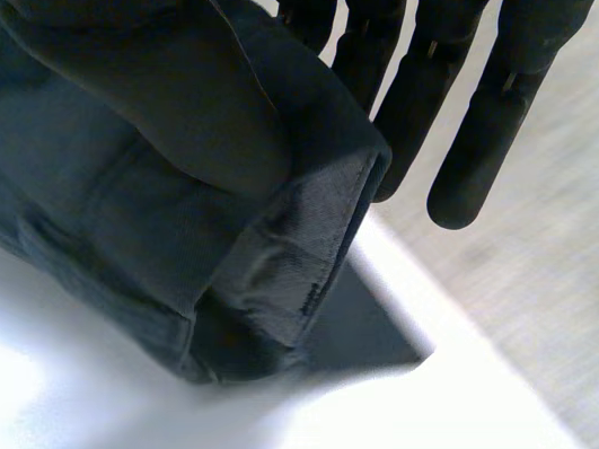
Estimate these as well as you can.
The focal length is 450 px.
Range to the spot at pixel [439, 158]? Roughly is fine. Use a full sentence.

Seen from the camera, the spot at pixel [439, 158] lies at a depth of 555 millimeters.

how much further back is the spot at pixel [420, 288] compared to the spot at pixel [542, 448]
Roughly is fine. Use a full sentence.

The camera's distance to the spot at pixel [420, 288] is greater than its distance to the spot at pixel [542, 448] by 123 millimeters.

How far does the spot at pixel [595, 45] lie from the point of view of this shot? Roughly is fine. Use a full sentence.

From the viewpoint of this photo, the spot at pixel [595, 45] is 462 millimeters away.

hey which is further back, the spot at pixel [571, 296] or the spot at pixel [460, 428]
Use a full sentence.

Out of the spot at pixel [571, 296] and the spot at pixel [460, 428], the one further from the camera is the spot at pixel [571, 296].

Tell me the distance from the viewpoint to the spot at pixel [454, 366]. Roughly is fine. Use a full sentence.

The spot at pixel [454, 366] appears at a camera distance of 453 millimeters.

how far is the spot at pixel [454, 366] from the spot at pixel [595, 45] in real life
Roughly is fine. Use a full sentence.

Going straight from the spot at pixel [595, 45] to the spot at pixel [454, 366] covers 377 millimeters.

